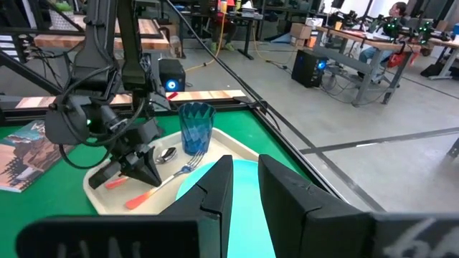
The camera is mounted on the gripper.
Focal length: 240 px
- How wide is the cup @ (196, 112), for grasping purposes?
- 0.073 m.
- How much distance separates the camera from the beige tray @ (109, 200)?
- 0.448 m.
- Give the true size of the cup @ (196, 112) along its longest axis.
- 0.123 m.
- Length of the straight line joining the fork @ (133, 203) and the plate @ (249, 242)?
- 0.227 m.
- For the log: distance between the spoon @ (168, 154) and the beige tray @ (109, 200)?
- 0.164 m.
